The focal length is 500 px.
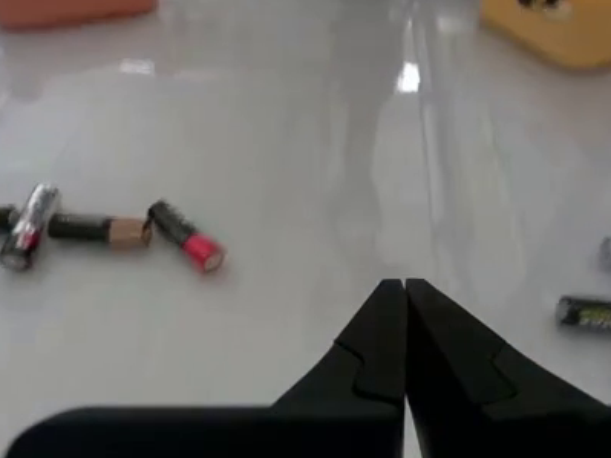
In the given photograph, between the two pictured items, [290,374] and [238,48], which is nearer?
[290,374]

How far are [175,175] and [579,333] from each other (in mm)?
238

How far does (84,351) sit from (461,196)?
21.4 cm

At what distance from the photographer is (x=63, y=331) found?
0.232 metres

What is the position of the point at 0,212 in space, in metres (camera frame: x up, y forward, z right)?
(0.009, 0.266, -0.154)

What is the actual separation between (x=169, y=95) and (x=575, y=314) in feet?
0.978

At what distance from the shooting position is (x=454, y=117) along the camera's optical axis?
13.81 inches

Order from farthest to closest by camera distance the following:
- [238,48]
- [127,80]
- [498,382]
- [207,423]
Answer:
[238,48] → [127,80] → [498,382] → [207,423]

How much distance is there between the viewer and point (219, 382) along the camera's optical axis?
0.214 m

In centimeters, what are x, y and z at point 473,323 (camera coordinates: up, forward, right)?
(-1.6, 7.9, 2.8)

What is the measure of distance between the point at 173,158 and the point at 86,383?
5.83 inches

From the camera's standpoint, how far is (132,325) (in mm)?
234

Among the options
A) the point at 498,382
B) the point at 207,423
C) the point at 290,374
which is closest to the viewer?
the point at 207,423

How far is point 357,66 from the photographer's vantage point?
15.65 inches

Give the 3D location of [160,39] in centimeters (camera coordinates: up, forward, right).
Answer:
(15.9, 42.3, -12.1)

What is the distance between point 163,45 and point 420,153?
0.238 meters

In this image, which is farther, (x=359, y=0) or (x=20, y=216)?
(x=359, y=0)

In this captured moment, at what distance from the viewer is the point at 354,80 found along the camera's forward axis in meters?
0.384

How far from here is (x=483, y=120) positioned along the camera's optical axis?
348 mm

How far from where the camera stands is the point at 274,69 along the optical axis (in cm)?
39.3

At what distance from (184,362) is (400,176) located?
0.543 ft

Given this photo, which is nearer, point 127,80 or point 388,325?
point 388,325

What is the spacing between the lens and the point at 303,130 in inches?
13.26
